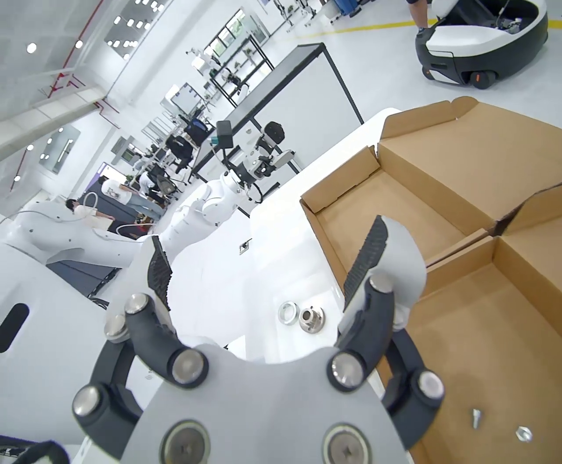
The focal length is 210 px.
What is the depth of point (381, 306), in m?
0.071
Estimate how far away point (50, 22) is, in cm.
336.9
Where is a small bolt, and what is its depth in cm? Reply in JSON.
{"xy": [475, 418], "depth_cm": 20.3}
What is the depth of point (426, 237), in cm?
35.9
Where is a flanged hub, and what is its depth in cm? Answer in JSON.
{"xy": [311, 319], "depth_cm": 39.7}
